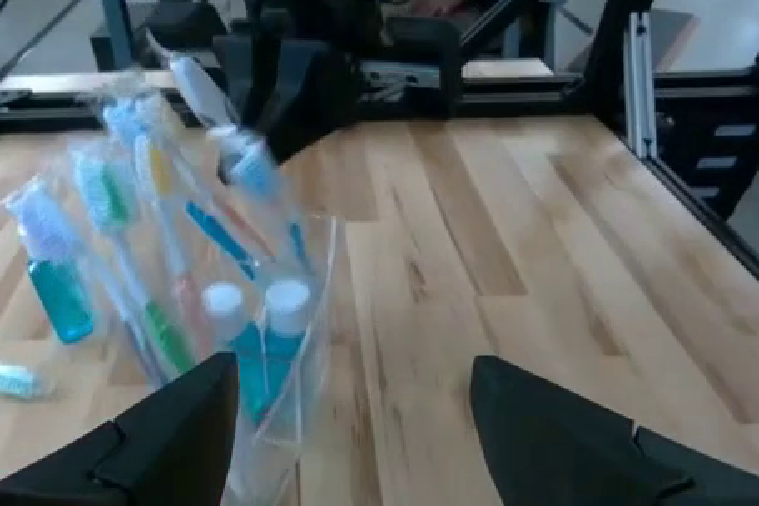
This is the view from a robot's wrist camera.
In this image, the plastic-wrapped toothbrush at [12, 380] sits on the gripper's left.
In this image, the white cap at [230, 320] sits on the gripper's left.
Depth-wise, along the approach, the white cap at [230, 320] lies in front of the fingers by 154 mm.
The along-axis distance from the fingertips to the plastic-wrapped toothbrush at [12, 380] works out to 207 mm.
